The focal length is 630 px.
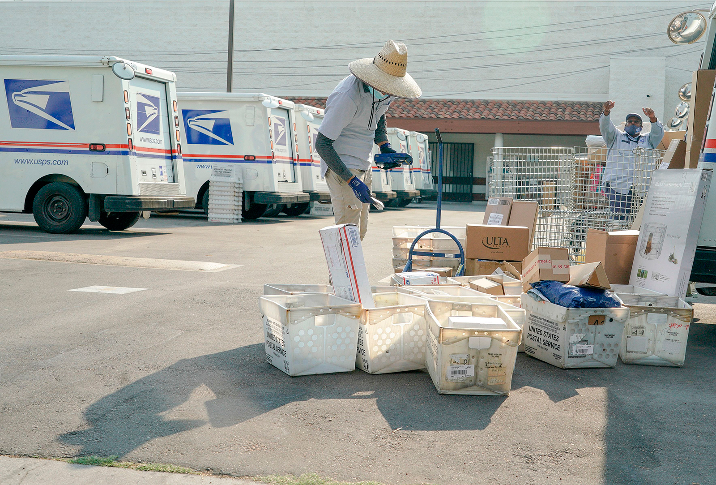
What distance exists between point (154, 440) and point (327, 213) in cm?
1467

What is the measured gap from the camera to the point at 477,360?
337 cm

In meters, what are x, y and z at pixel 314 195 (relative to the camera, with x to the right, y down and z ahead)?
(-1.05, -1.13, 15.05)

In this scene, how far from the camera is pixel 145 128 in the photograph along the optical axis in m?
10.2

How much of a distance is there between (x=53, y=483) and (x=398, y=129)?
18493mm

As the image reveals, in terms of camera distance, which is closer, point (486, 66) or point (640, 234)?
point (640, 234)

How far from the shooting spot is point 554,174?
6941mm

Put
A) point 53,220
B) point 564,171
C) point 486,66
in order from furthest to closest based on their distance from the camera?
point 486,66, point 53,220, point 564,171

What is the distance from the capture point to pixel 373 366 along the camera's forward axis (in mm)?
3684

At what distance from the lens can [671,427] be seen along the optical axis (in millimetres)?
3014

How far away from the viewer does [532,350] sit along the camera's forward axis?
4.20 m

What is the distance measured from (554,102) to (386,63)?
26800 mm

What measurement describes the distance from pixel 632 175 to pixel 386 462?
5417 millimetres

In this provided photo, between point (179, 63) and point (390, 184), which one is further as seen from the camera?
point (179, 63)

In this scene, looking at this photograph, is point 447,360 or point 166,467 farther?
point 447,360

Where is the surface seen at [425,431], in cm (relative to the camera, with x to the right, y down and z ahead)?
(31, 87, 290)

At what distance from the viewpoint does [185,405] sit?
10.3 ft

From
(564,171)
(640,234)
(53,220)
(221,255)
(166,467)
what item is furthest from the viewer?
(53,220)

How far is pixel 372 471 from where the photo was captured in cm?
251

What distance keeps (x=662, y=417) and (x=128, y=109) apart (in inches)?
351

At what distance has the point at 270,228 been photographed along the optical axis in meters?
12.5

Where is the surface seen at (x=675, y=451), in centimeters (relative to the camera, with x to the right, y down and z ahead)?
(139, 91, 274)

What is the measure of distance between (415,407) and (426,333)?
2.07ft
